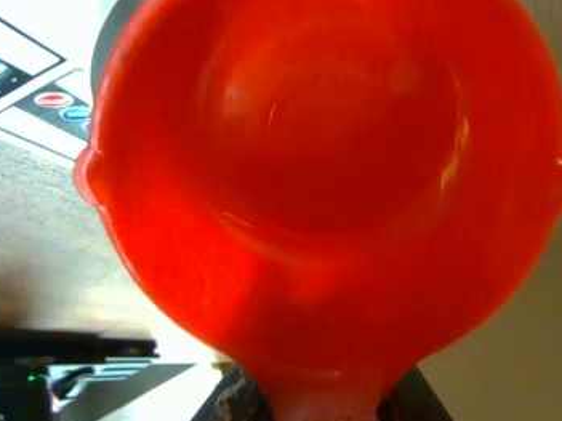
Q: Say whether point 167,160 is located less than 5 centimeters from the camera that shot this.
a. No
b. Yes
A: a
